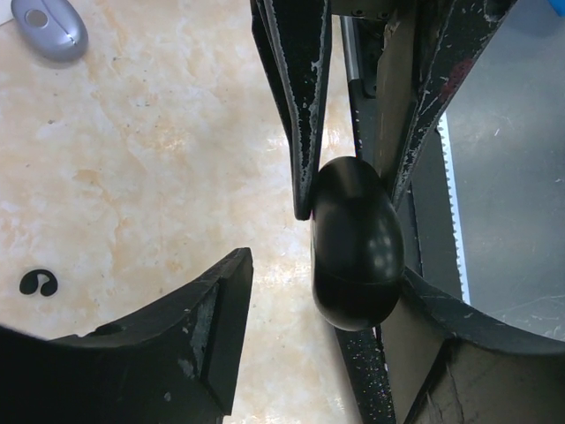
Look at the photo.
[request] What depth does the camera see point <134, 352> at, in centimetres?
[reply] 5.5 cm
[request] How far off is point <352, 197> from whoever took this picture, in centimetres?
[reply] 10.6 cm
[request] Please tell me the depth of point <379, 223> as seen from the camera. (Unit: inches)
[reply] 3.8 in
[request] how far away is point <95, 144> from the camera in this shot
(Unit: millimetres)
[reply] 367 mm
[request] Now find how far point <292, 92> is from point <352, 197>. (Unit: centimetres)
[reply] 3.3 cm
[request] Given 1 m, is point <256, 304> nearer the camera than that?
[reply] Yes
